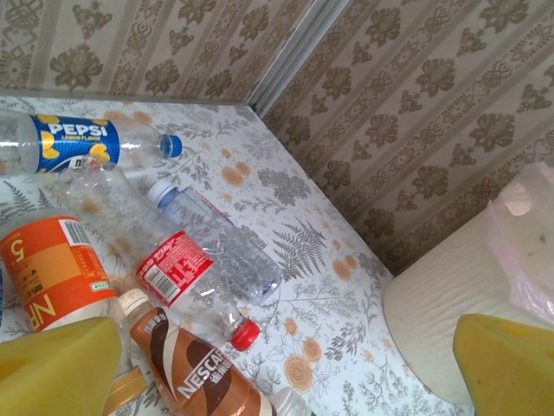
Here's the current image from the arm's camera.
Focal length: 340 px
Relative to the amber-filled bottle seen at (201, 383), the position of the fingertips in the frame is higher.
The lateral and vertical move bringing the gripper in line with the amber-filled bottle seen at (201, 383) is 2 inches left and 6 inches down.
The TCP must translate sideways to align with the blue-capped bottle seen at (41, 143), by 9 inches left.
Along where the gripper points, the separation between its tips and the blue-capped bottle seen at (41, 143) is 9 inches.
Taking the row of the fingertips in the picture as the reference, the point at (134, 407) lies below it.
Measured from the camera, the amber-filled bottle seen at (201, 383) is 10 inches away.
